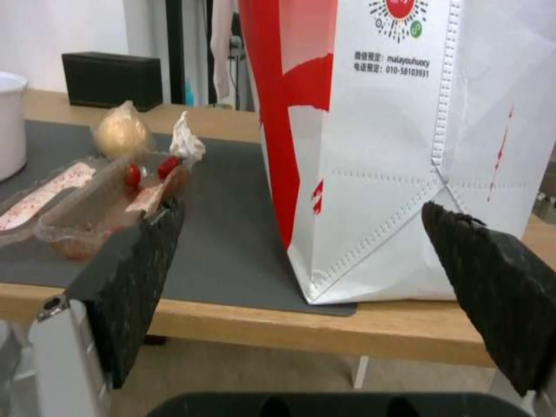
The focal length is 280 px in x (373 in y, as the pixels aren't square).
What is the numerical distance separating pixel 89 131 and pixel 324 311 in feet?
1.848

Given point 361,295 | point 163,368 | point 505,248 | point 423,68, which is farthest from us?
point 163,368

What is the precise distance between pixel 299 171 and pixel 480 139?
14.9 cm

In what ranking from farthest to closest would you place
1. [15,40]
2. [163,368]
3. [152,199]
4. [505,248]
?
[163,368] > [15,40] > [152,199] > [505,248]

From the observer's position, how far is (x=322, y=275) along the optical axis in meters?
0.256

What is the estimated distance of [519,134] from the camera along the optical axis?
0.757ft

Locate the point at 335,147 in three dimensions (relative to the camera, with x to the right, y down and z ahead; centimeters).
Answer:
(4.6, -3.6, 22.9)

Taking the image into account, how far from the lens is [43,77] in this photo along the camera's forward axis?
83.2cm

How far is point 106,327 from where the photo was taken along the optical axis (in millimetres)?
73

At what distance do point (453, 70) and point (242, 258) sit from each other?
0.763ft

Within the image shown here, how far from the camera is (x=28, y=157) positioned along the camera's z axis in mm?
447

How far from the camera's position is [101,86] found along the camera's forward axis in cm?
72.6

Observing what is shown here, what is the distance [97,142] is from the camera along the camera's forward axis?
0.458 m

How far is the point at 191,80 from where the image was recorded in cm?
105.9

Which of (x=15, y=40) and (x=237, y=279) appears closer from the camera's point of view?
(x=237, y=279)

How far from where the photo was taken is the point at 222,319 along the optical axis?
0.815ft

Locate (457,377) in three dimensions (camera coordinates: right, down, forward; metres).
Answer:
(0.743, 0.533, 1.157)

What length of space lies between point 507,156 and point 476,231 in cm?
19.5

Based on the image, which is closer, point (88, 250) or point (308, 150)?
point (308, 150)

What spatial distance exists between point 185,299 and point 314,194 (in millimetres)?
140

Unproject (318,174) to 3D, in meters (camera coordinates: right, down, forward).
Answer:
(0.033, -0.020, 0.235)

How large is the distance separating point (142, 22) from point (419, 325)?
3.139ft

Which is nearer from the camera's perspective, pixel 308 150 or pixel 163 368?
pixel 308 150
